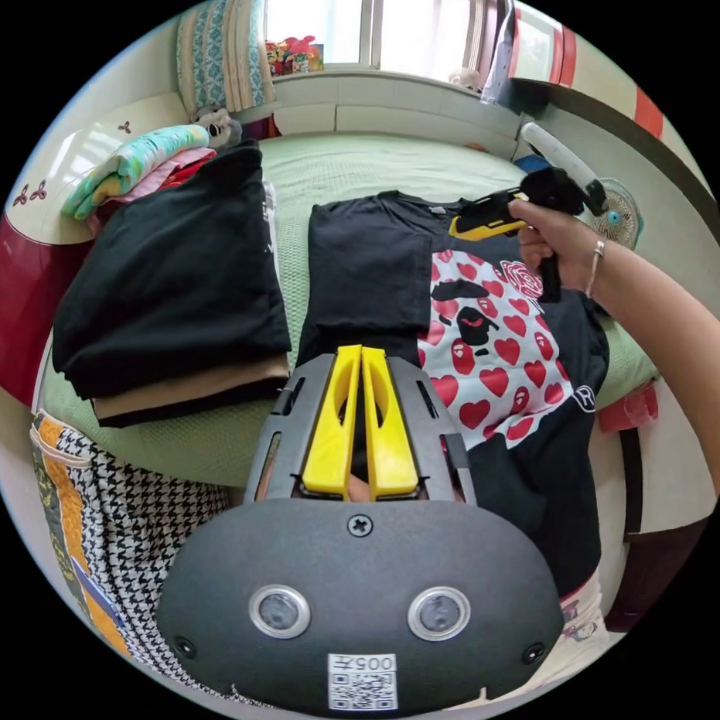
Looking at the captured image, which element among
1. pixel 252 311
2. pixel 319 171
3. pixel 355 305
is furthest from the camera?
pixel 319 171

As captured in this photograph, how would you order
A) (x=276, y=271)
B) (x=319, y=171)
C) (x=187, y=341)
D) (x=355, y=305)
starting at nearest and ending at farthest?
(x=187, y=341), (x=276, y=271), (x=355, y=305), (x=319, y=171)

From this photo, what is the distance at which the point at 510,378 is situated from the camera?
0.288 m

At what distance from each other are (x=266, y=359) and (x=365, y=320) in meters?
0.152

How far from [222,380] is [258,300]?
10.6 cm

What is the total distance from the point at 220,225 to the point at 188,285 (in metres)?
0.103

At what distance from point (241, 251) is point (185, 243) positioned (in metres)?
0.084

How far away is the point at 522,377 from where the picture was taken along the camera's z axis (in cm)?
28.8

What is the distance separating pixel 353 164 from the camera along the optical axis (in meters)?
0.626

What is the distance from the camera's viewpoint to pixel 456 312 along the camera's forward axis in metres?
0.331

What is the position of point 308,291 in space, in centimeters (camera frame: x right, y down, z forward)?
(-8.6, -11.3, 34.4)

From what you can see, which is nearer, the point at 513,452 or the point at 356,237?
the point at 513,452

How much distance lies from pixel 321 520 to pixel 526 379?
0.367m

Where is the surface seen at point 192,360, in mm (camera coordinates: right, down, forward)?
(-188, 1, 203)

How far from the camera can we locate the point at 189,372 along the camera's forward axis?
8.38 inches

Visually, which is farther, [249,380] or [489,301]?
[489,301]

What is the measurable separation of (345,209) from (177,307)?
41.7 centimetres

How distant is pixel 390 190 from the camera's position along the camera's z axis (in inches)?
18.59

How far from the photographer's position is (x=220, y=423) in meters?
0.261

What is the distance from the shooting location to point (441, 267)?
1.247 feet

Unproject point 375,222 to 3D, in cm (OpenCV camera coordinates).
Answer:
(3.3, -30.3, 42.3)

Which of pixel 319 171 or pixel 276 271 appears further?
pixel 319 171

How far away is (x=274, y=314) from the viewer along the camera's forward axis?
25.8 cm
